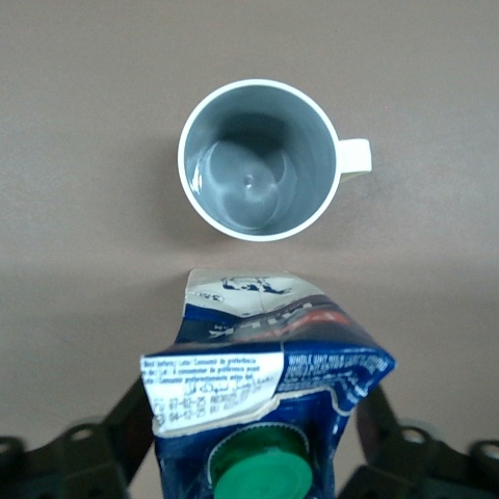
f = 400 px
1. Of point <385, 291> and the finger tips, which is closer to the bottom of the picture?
the finger tips
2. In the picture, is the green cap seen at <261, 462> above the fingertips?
no
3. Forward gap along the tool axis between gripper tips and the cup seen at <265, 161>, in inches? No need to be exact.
5 in
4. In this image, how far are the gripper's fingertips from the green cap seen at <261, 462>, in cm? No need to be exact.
5 cm
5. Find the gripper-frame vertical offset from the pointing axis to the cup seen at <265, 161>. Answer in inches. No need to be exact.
up by 5 in
